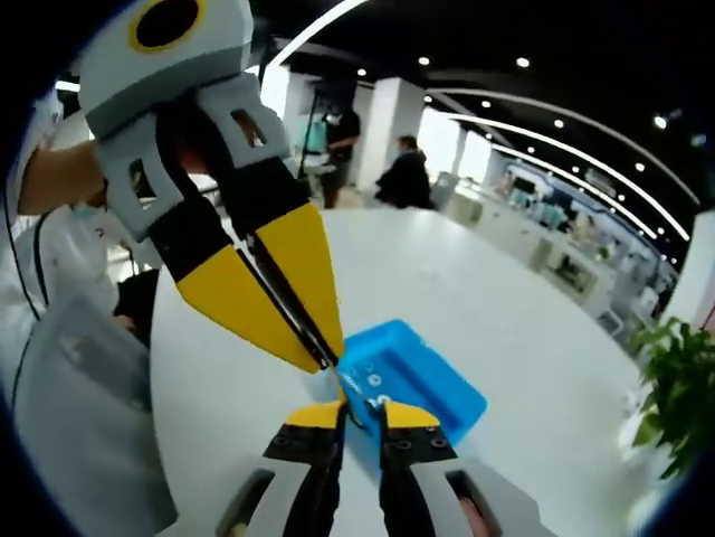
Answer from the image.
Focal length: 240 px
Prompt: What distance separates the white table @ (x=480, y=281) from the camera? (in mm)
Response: 600 mm

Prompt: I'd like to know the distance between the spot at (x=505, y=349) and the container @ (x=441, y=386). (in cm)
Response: 20.9 cm

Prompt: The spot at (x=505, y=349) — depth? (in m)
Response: 0.385 m

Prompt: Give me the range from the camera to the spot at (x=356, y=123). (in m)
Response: 2.055 m

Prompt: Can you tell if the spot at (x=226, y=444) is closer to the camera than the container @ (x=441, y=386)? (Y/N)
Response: Y

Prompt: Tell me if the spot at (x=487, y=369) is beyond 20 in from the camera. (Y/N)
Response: N

